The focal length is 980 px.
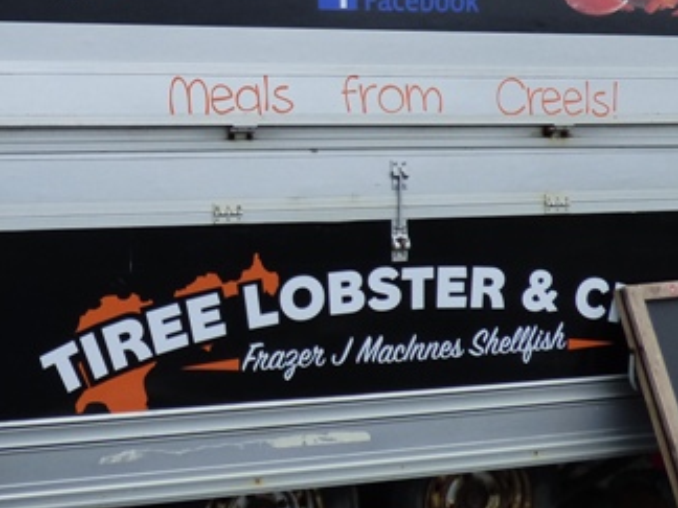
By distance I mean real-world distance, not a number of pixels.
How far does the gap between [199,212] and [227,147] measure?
0.23 m

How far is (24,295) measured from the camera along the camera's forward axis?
116 inches

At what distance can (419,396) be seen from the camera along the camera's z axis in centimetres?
355

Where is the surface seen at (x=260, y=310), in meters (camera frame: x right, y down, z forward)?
(-0.27, 0.18, 3.26)

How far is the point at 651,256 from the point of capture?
3.87m

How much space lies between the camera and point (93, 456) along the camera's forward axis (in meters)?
3.10

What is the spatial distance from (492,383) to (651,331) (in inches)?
24.0

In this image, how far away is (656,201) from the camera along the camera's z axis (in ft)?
12.6

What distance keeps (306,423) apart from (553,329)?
3.24ft

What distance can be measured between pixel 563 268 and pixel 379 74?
996 millimetres

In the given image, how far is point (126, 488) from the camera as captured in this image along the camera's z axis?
124 inches

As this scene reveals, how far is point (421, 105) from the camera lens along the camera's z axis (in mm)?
3394

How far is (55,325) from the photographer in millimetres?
3013

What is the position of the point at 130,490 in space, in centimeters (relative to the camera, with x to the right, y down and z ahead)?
(-67, 76, 315)

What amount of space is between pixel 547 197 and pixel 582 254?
0.26 m

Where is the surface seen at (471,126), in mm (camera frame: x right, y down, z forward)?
(444, -446, 3491)

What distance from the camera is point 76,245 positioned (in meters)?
3.00

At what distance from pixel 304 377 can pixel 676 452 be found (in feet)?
4.48
